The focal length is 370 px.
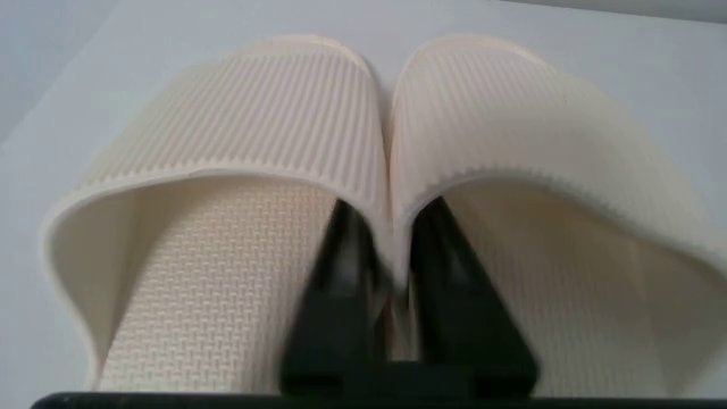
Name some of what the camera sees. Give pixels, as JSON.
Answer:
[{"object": "cream slippers", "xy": [227, 148]}]

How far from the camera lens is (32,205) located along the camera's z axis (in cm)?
17.2

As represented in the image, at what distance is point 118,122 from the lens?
192 mm

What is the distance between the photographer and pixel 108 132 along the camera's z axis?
19.2 cm
